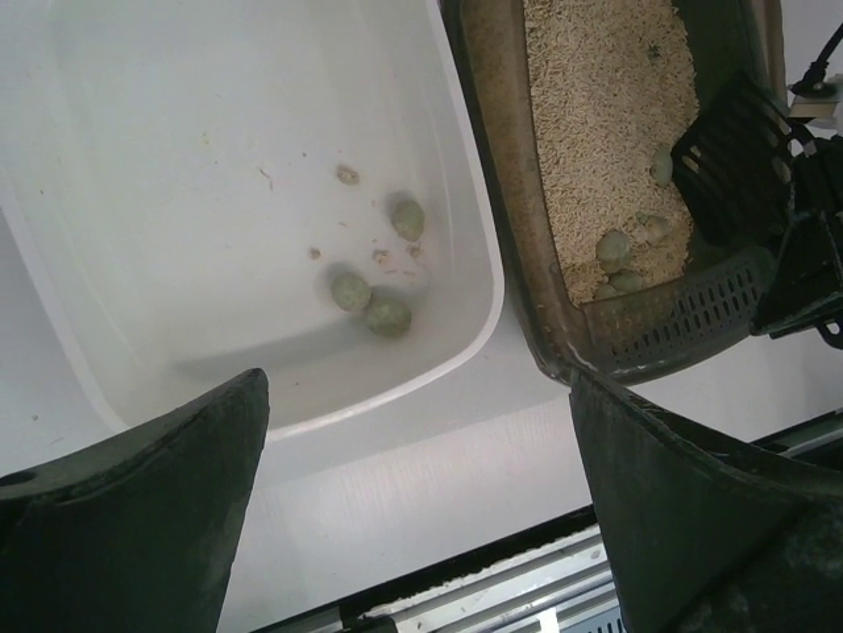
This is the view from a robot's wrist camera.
### whats the distance to the white tray seen at (198, 198) from the gripper fingers
11.8 inches

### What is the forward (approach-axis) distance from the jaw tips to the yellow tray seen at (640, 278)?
I can't spot any yellow tray.

